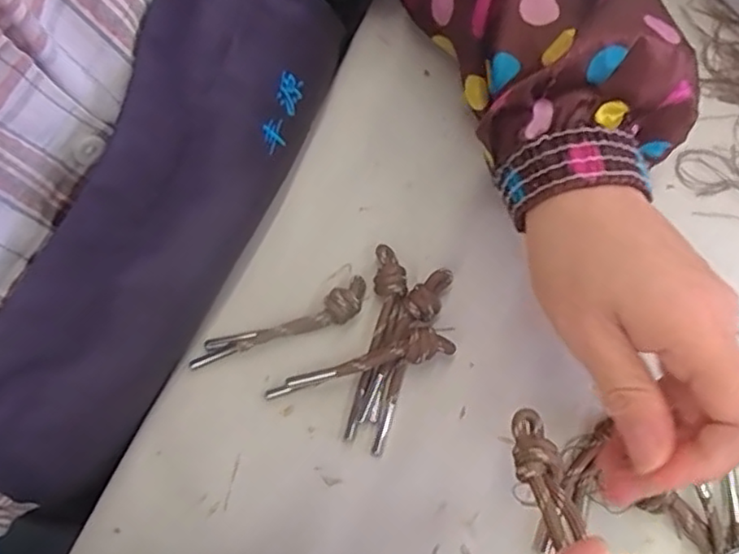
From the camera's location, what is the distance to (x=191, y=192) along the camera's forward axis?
27.7cm

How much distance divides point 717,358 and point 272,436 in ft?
0.620

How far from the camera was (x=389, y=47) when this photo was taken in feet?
1.162

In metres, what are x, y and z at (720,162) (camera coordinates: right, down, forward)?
(0.184, -0.060, 0.330)

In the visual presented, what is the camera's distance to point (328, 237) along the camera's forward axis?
326 mm

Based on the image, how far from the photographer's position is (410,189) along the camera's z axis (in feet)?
1.079

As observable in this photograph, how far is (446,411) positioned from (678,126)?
164 mm

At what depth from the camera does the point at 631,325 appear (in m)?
0.220

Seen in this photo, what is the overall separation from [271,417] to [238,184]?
0.110 m

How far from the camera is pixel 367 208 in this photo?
32.8 cm

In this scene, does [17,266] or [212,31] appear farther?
[212,31]

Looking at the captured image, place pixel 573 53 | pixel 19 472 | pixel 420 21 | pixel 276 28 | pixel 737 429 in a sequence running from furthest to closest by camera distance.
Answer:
pixel 420 21 → pixel 276 28 → pixel 19 472 → pixel 573 53 → pixel 737 429

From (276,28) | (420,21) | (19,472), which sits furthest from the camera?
(420,21)

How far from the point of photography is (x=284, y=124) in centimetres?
30.3

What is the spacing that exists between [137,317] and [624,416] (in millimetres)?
195

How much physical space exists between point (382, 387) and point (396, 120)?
144mm

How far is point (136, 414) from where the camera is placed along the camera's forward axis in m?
0.292

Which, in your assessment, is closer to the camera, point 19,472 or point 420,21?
point 19,472

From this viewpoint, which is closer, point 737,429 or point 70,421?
point 737,429

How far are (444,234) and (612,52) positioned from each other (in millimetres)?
120

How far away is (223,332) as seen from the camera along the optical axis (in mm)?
305

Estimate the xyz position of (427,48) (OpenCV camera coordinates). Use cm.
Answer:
(3.2, -12.7, 35.2)

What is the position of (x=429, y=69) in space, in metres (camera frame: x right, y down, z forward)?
(0.033, -0.115, 0.350)
